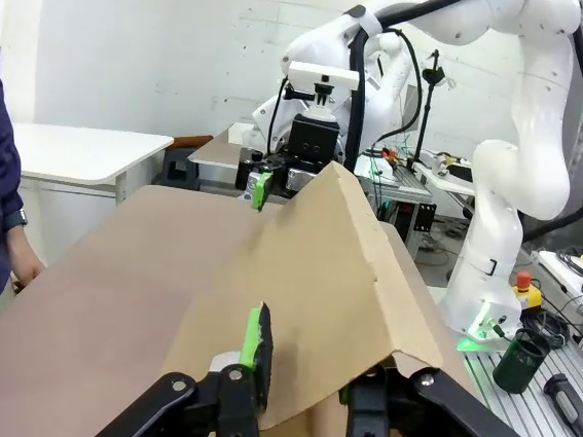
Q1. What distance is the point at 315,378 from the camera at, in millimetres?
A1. The camera is 132 mm from the point at 315,378.

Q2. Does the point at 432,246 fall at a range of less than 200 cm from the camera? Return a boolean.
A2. false

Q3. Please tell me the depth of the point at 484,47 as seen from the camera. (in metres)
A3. The camera is 2.834 m from the point at 484,47.

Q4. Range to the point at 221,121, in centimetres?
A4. It's roughly 309.9 cm from the lens.

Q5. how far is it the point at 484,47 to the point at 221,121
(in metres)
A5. Around 2.496 m.

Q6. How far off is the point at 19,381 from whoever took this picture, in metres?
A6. The camera is 0.277 m from the point at 19,381.

